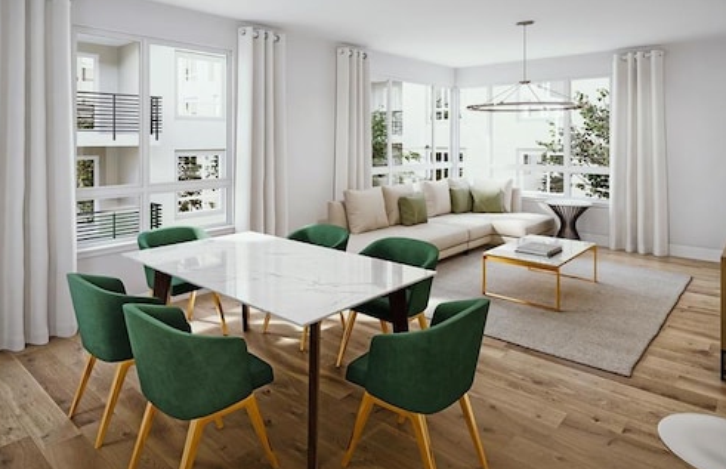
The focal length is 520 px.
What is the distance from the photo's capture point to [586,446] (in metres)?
2.52

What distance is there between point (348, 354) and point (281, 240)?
3.03ft

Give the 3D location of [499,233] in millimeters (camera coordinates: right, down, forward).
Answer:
(1754, -24, 6759)

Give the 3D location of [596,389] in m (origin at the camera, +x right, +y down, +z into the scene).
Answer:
(1.36, 0.90, 3.09)

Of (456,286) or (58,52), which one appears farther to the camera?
(456,286)

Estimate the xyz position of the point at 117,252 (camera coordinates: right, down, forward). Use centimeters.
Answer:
(-210, 15, 431)

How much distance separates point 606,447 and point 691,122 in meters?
5.27

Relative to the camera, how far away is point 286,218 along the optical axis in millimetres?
5343

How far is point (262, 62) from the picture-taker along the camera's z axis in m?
4.94

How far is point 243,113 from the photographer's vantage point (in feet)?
16.1

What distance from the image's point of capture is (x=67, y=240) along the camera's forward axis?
3755mm

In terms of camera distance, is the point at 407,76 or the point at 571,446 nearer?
the point at 571,446

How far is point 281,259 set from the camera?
121 inches

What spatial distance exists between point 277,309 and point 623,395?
214 cm

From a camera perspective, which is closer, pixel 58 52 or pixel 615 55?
pixel 58 52

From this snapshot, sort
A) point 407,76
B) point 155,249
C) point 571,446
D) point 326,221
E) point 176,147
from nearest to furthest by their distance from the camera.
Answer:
point 571,446, point 155,249, point 176,147, point 326,221, point 407,76

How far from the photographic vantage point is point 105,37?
4106mm

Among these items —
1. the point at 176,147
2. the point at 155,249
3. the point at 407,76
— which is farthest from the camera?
the point at 407,76

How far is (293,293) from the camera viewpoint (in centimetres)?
237

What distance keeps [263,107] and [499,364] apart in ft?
10.6

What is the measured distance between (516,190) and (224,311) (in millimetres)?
4788

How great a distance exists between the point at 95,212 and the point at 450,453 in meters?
3.49

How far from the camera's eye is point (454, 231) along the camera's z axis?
20.0 feet
